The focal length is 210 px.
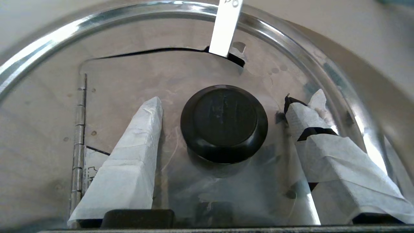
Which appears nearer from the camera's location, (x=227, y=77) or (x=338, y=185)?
(x=338, y=185)

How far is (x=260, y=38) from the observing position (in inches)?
6.82

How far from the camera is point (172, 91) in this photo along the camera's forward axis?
153 millimetres

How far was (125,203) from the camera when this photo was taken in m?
0.068

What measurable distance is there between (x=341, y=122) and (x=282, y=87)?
4.6cm

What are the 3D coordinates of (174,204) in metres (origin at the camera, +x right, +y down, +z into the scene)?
(-0.019, 0.050, 0.118)

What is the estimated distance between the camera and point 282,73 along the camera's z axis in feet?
0.528

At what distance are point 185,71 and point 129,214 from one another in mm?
119

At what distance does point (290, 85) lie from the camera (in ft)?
0.512

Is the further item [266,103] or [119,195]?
[266,103]

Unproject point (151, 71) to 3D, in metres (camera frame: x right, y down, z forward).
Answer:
(-0.044, -0.035, 0.160)

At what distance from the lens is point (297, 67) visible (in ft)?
0.532

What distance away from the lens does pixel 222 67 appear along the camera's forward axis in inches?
6.44

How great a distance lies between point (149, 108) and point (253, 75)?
0.085 metres

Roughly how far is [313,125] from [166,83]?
0.337ft

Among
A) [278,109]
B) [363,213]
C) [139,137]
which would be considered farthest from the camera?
[278,109]

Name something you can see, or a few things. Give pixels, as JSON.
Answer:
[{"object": "ladle handle", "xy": [225, 29]}, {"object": "black knob", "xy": [224, 121]}, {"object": "hinge", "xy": [79, 129]}]

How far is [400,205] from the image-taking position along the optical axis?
65 mm
